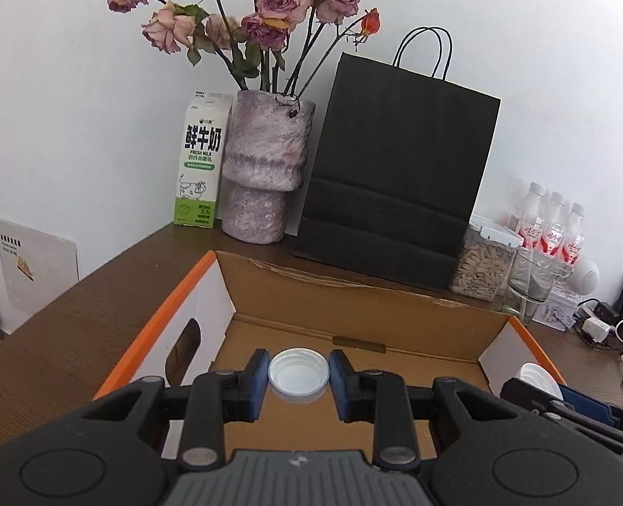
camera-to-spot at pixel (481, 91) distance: 20 inches
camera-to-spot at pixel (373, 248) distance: 20 inches
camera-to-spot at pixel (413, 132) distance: 18 inches
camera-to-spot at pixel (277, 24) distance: 13 inches
